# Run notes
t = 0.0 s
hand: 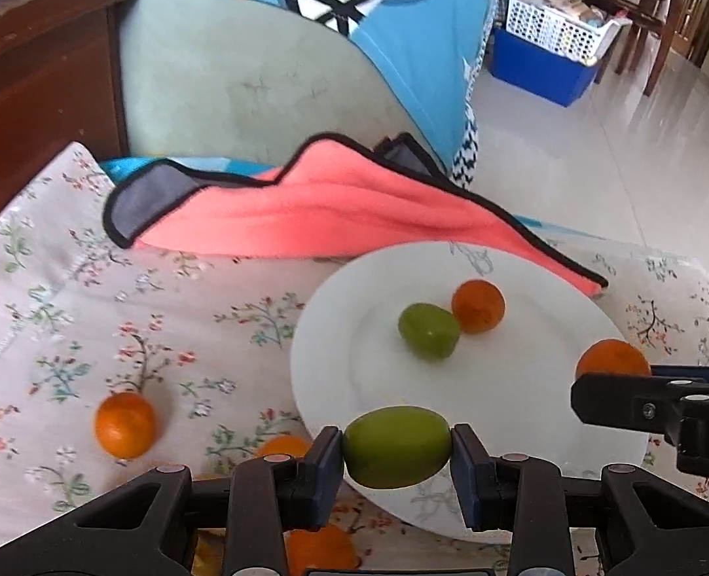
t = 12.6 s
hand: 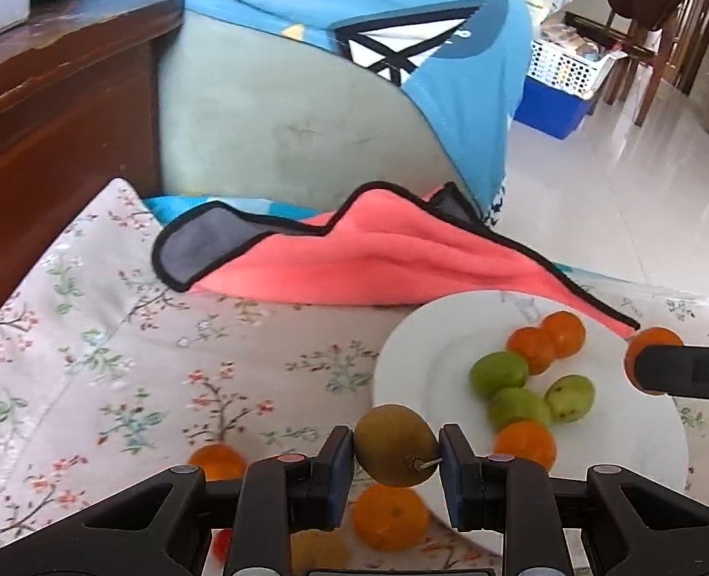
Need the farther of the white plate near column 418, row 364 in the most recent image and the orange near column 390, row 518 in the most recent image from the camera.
Probably the white plate.
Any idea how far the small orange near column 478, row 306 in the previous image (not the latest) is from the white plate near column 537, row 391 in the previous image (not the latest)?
Approximately 59 mm.
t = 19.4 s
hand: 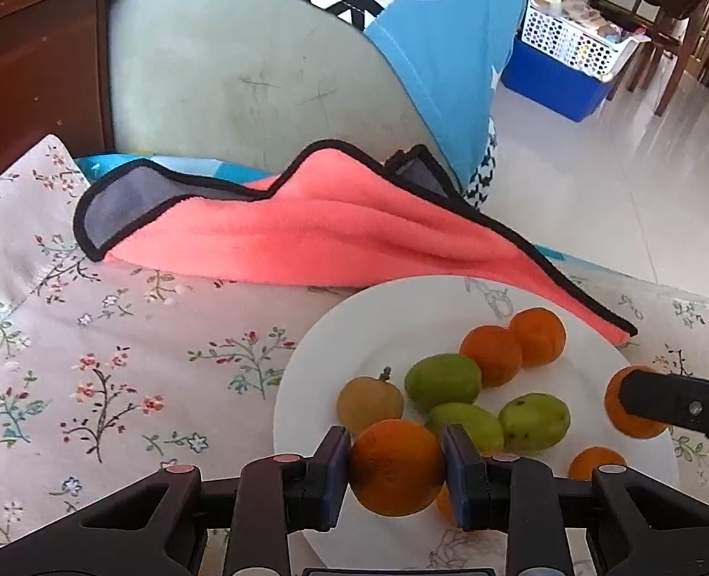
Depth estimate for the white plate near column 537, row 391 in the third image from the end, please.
About 256 mm from the camera.
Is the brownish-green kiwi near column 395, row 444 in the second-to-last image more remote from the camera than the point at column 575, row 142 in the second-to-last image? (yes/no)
no
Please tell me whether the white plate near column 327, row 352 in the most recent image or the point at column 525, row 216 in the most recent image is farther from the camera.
The point at column 525, row 216 in the most recent image is the farther one.
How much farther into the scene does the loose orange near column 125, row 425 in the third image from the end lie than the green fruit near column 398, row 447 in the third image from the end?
By about 65 mm.
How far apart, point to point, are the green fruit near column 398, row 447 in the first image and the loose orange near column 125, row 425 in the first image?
It's about 135 mm.
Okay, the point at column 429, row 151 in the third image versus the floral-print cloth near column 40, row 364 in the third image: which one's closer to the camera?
Going with the floral-print cloth near column 40, row 364 in the third image.
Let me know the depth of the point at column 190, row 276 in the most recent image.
About 276 mm.
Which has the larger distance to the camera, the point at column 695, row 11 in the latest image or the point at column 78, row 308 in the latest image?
The point at column 695, row 11 in the latest image is further.
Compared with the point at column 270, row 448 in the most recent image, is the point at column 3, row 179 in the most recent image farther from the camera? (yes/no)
yes
